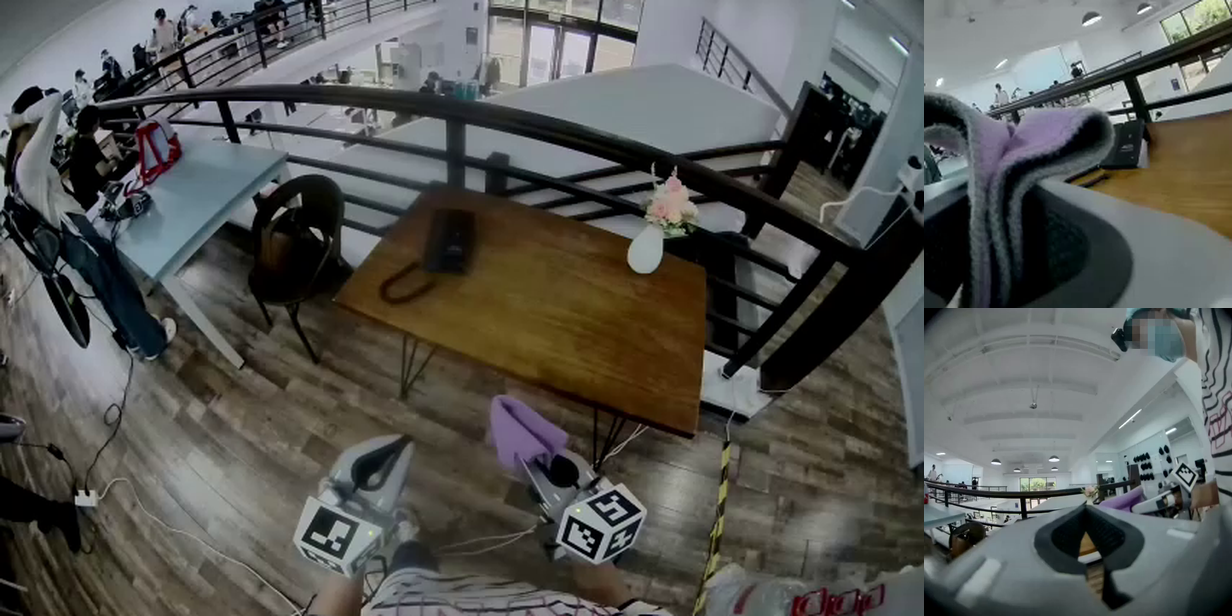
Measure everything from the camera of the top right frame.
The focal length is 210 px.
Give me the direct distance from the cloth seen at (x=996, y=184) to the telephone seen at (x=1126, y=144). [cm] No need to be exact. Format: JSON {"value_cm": 86}
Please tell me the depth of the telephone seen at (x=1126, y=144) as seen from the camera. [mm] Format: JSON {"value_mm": 914}
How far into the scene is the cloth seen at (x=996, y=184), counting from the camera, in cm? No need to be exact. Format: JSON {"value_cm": 9}
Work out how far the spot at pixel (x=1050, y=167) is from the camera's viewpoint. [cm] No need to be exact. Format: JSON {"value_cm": 9}
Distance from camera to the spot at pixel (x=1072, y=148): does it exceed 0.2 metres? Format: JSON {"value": false}
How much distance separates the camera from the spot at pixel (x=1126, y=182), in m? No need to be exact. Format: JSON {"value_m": 0.79}
